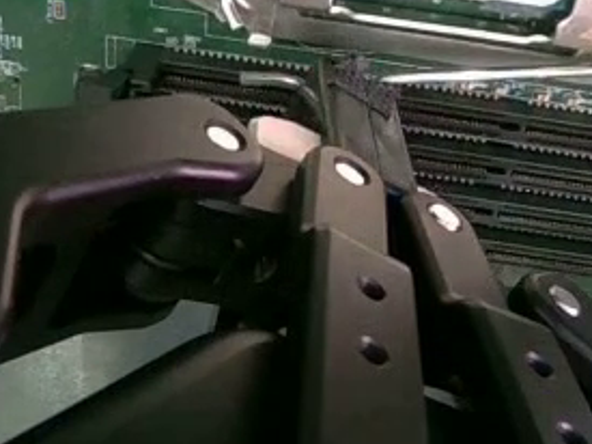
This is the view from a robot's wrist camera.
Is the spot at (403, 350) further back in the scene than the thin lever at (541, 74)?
No.
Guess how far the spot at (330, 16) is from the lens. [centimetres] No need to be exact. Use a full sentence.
The camera is separated from the spot at (330, 16) by 15 cm.
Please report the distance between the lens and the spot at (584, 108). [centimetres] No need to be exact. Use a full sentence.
Relative to the camera, the spot at (584, 108) sits at a depth of 17 cm.
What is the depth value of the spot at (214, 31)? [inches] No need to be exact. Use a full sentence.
The spot at (214, 31) has a depth from the camera of 6 in.
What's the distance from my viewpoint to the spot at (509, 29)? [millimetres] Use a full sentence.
From the viewpoint of this photo, the spot at (509, 29) is 151 mm away.
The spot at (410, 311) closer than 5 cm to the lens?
No.
